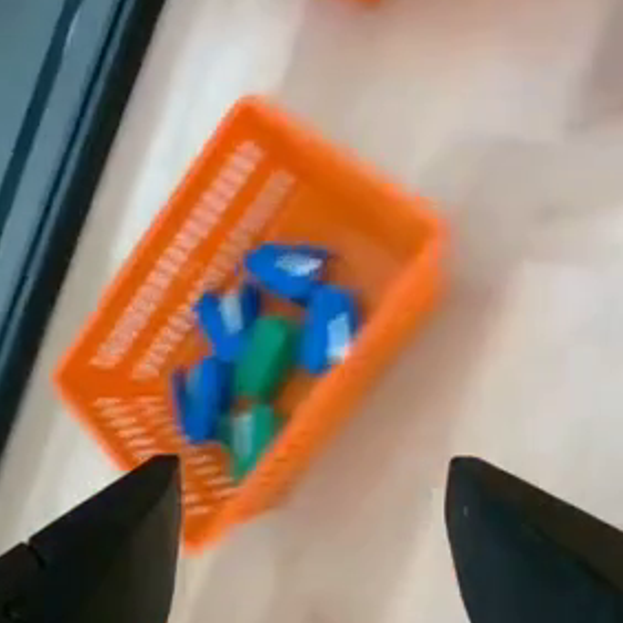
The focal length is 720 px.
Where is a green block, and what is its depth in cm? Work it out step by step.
Position in the image: (270, 354)
Edges: (252, 398), (282, 319)
Size in pixels = sqrt((282 - 252)^2 + (398 - 319)^2) = 85 px
Actual size ≈ 3.6 cm
Distance from the camera = focal length * actual size / size in pixels = 720 * 3.6 / 85 = 30.5 cm
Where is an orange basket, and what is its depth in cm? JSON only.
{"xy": [270, 188], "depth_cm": 32.5}
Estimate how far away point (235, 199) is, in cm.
31.9
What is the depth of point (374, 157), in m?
0.32
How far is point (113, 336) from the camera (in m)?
0.33
